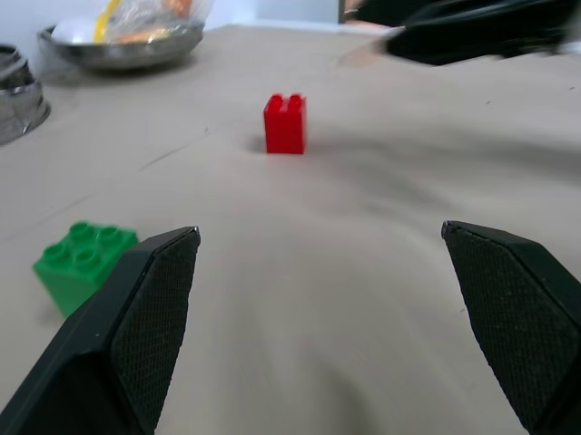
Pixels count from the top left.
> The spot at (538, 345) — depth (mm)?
64 millimetres
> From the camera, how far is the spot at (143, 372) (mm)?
65 millimetres
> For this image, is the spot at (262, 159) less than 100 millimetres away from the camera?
No
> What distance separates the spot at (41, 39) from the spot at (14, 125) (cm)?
19.6 centimetres
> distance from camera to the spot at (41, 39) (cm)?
45.0 centimetres
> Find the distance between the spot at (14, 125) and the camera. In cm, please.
32.9 centimetres
